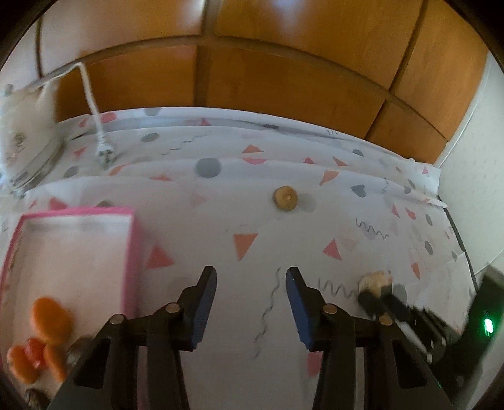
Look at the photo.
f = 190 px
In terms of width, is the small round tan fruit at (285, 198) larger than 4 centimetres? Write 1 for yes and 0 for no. 0
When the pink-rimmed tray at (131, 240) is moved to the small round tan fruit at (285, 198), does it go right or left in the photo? right
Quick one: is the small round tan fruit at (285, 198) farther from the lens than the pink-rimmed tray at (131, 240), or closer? farther
